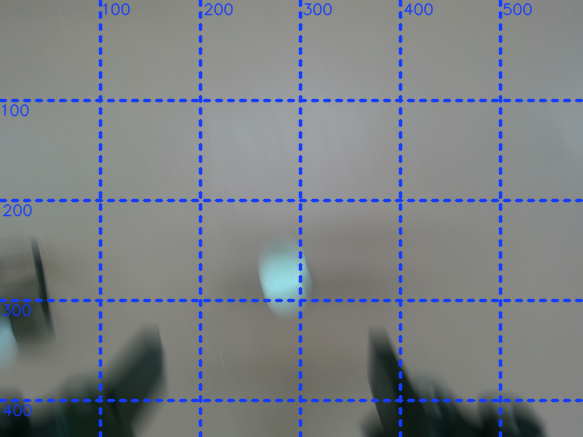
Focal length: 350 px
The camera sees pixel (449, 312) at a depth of 570 millimeters.
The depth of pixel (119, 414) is 115 millimeters.
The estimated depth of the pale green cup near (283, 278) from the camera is 480 millimeters.
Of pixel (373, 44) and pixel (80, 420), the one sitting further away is pixel (373, 44).
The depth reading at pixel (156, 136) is 539 millimeters.
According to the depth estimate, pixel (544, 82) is 522 millimeters from the camera.
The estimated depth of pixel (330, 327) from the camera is 576 millimeters.
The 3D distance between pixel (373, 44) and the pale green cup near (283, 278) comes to 366 millimeters.
